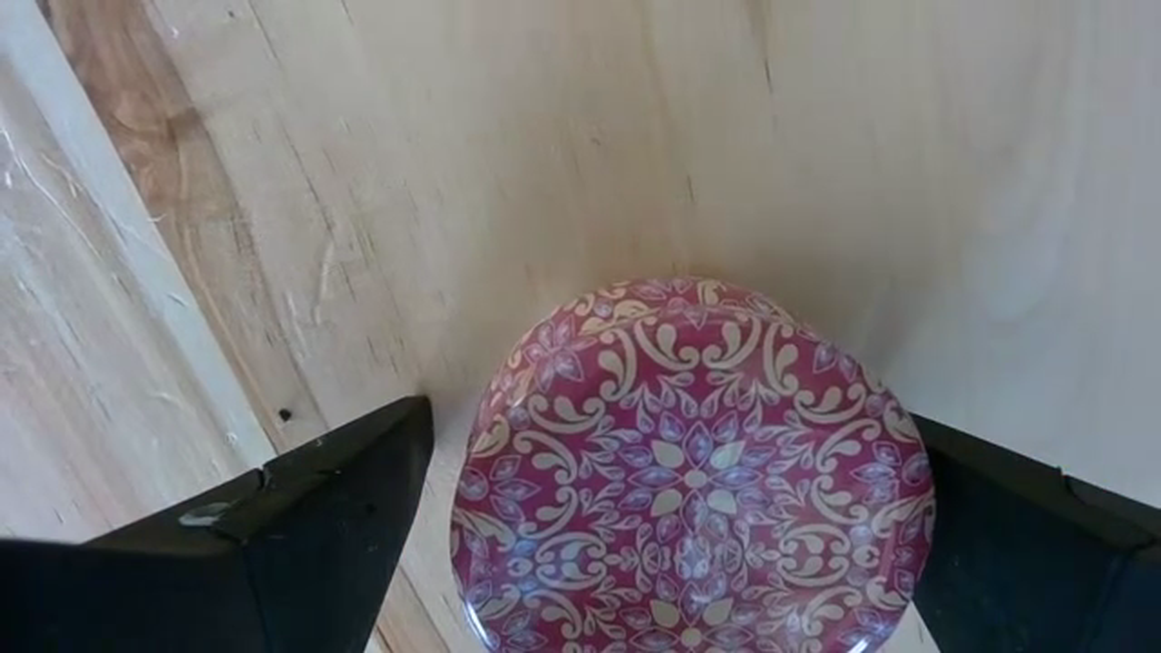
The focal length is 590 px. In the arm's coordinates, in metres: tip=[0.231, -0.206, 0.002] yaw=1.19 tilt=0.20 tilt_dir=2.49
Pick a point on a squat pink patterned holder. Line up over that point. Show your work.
Squat pink patterned holder: at (695, 510)
Going straight down, the gripper lands at: (639, 435)
Offset right in the picture: about 0.002 m
Offset up in the picture: about 0.004 m
Picture right, in the arm's axes = (cos(yaw), sin(yaw)) = (cos(1.19), sin(1.19)) = (0.372, 0.928)
Picture up, in the arm's axes = (-sin(yaw), cos(yaw)) = (-0.928, 0.372)
Move = offset right * picture right + offset up * picture up = 0.002 * (0.372, 0.928) + 0.004 * (-0.928, 0.372) = (-0.003, 0.003) m
Goal = tip + move = (0.231, -0.206) + (-0.003, 0.003) = (0.228, -0.203) m
Length of the move = sqrt((-0.003)^2 + 0.003^2) = 0.004 m
Lined up already (within 0.02 m)? 0.004 < 0.02, so yes
